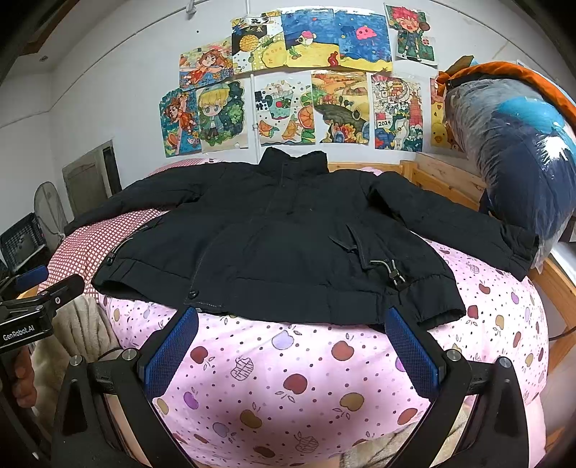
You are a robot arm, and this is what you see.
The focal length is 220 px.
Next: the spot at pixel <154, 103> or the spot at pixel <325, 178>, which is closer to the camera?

The spot at pixel <325, 178>

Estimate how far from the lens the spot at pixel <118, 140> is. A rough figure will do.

1000 millimetres

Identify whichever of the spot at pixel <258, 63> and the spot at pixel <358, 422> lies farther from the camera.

The spot at pixel <258, 63>

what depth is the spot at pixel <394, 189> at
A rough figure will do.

397 millimetres

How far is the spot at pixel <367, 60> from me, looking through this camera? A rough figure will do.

708 millimetres

